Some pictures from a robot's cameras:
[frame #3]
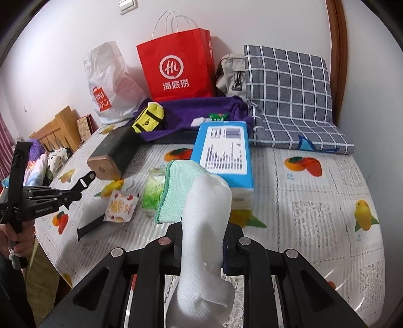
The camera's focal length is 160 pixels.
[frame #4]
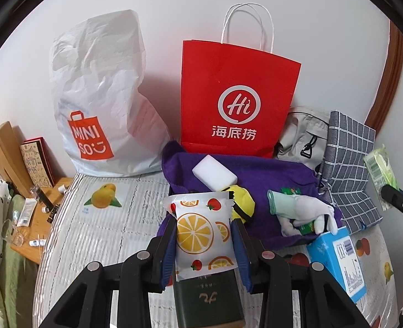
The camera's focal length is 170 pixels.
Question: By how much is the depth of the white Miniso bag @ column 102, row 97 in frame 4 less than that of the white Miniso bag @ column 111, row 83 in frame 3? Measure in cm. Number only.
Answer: 18.5

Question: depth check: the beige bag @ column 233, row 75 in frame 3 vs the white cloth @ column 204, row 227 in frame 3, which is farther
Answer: beige bag

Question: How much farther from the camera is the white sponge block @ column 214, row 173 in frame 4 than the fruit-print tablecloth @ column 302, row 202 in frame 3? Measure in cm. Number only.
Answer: 12.2

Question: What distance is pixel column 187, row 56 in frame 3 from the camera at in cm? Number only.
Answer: 37.9

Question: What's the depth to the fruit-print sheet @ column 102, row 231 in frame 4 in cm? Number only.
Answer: 25.5

